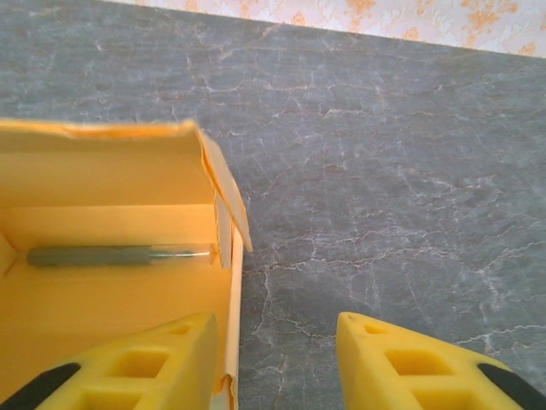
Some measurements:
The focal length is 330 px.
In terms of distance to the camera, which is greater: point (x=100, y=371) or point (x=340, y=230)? point (x=340, y=230)
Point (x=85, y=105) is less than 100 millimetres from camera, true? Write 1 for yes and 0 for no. 0
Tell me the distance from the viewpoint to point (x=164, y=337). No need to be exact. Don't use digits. seventy-five millimetres
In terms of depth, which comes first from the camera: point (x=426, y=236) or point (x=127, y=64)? point (x=426, y=236)
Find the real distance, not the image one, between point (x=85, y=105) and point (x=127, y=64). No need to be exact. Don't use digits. seventy millimetres
